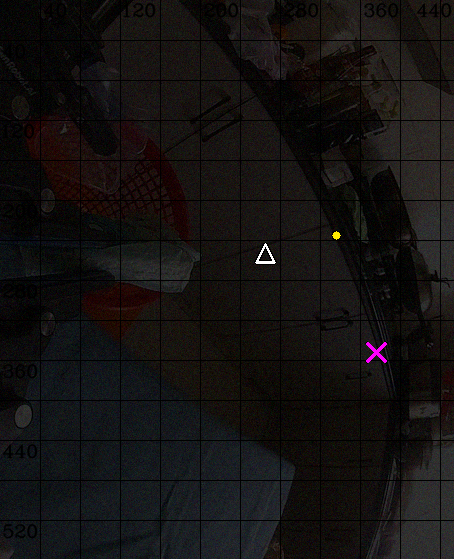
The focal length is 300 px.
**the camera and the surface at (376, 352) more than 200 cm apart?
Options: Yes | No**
No

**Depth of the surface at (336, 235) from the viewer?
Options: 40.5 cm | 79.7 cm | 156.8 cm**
79.7 cm

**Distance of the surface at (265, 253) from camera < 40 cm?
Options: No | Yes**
No

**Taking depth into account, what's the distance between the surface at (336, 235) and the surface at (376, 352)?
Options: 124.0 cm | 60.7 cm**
60.7 cm

